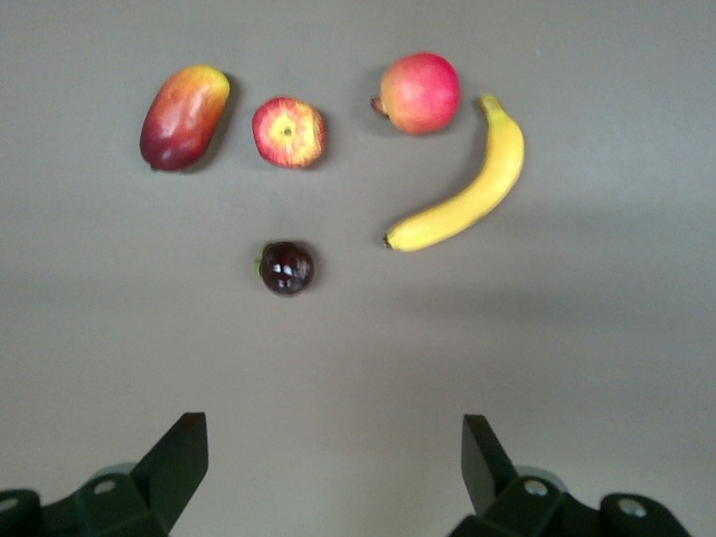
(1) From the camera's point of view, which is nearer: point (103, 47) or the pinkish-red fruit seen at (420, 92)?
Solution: The pinkish-red fruit seen at (420, 92) is nearer the lens.
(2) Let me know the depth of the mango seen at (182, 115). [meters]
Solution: It's roughly 0.43 meters from the lens.
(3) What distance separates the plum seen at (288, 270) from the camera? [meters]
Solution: It's about 0.46 meters away.
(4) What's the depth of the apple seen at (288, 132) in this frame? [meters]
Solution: Estimated at 0.42 meters.
